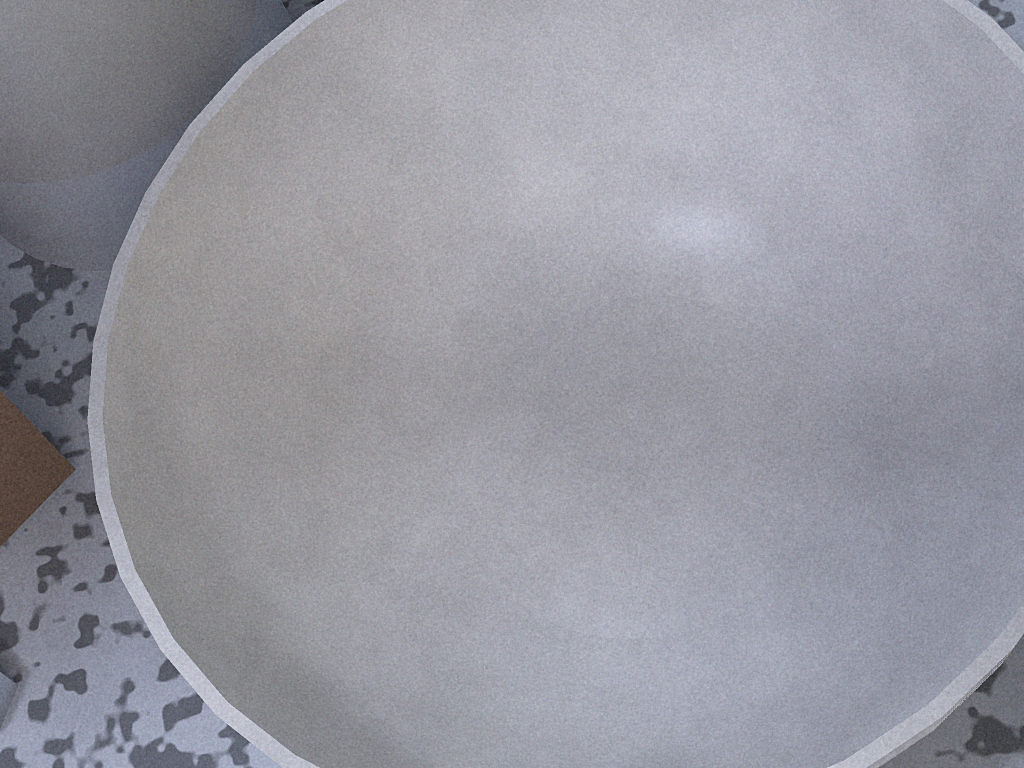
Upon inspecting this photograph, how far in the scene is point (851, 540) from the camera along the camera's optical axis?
0.430m

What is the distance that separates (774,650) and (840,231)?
91mm

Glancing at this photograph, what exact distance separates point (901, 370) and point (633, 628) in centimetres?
7.6

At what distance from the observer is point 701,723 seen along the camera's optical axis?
1.355 feet

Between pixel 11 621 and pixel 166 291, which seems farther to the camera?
pixel 11 621

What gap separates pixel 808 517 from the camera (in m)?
0.436

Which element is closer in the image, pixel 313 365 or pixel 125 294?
pixel 125 294

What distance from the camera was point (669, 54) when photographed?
0.456m

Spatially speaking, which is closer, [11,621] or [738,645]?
[738,645]

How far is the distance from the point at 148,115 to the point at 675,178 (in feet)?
0.373

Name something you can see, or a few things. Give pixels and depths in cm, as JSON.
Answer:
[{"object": "bowl", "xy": [580, 383], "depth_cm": 46.0}]

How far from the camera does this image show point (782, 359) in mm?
452

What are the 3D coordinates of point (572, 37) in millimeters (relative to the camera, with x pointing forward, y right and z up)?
(458, 13, 74)

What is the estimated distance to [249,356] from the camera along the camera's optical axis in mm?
448

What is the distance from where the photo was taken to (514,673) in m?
0.431

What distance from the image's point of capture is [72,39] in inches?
16.85

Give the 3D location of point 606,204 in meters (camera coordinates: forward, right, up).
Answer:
(0.470, 0.021, 0.039)

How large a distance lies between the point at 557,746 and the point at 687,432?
2.95 inches
